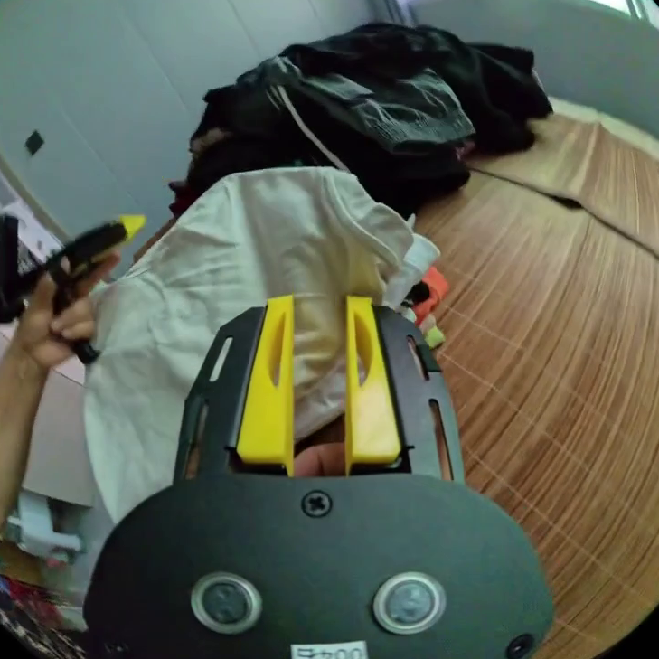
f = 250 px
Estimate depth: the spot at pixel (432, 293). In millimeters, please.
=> roughly 244 millimeters
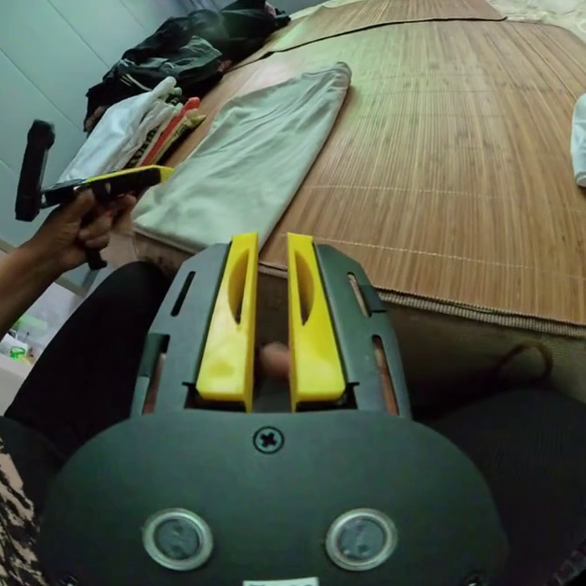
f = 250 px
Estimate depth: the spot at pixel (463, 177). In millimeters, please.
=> roughly 205 millimeters
